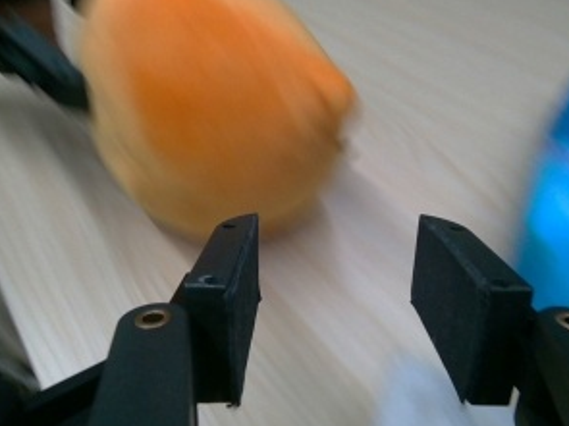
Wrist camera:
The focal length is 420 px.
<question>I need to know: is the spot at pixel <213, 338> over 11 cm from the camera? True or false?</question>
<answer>false</answer>
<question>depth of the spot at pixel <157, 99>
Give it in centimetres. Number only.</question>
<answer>16.9</answer>
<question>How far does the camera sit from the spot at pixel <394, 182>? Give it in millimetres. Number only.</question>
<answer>257</answer>
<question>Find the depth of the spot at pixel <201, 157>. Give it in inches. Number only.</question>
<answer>6.9</answer>
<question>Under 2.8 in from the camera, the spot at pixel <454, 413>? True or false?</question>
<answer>false</answer>
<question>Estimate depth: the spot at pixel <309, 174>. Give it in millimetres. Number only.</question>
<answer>182</answer>
